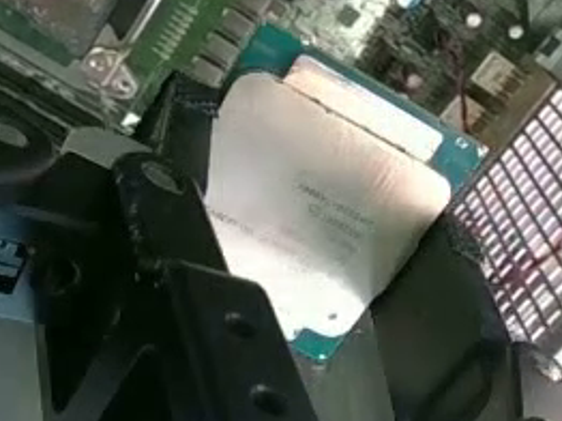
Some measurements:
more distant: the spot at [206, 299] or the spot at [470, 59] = spot at [470, 59]
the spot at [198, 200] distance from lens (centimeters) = 11.4
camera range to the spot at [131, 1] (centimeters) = 29.9
